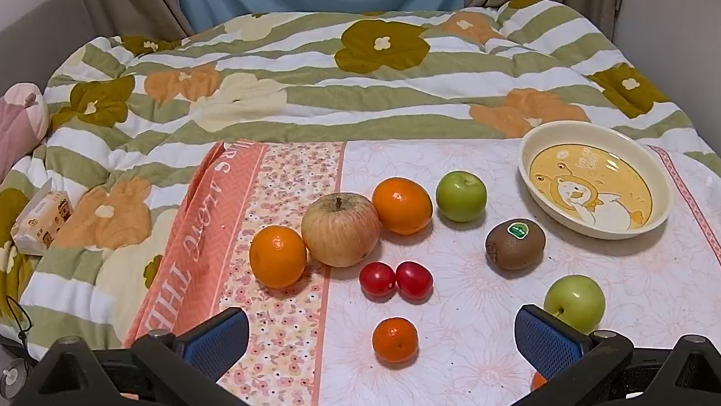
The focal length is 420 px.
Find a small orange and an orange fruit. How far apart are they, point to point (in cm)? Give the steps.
Small orange: at (395, 340), depth ≈ 31.6 cm
Orange fruit: at (402, 203), depth ≈ 39.6 cm
Difference across the image ≈ 11.1 cm
Depth difference = 39.6 − 31.6 = 8.0 cm
Straight-line distance = √(difference across the image² + depth difference²) = √(11.1² + 8.0²) = 13.7 cm
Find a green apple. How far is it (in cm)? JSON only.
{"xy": [574, 297], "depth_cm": 31.2}
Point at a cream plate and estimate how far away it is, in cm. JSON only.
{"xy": [596, 180], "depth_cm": 46.1}
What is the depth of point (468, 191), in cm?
40.7
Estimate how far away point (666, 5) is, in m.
1.002
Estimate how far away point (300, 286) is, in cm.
39.0
